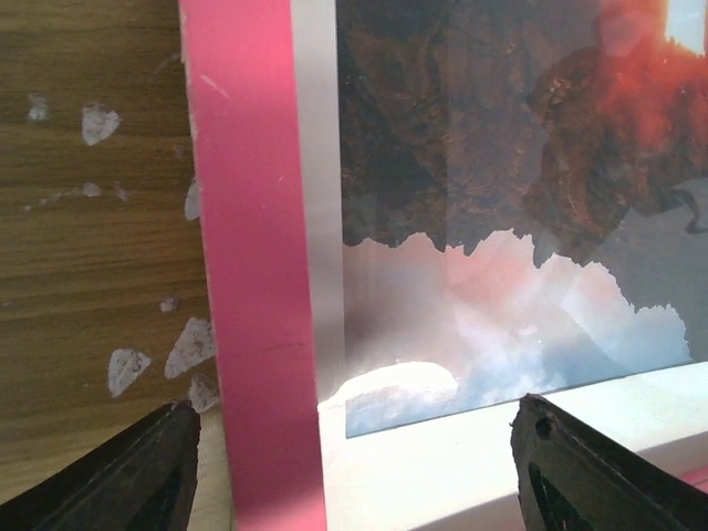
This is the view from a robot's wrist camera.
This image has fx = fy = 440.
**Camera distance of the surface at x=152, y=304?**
approximately 0.107m

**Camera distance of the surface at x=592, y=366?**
approximately 0.155m

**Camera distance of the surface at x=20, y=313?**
approximately 0.098m

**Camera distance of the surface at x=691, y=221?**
approximately 0.164m

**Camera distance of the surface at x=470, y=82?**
approximately 0.125m

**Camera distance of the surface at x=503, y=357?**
approximately 0.141m

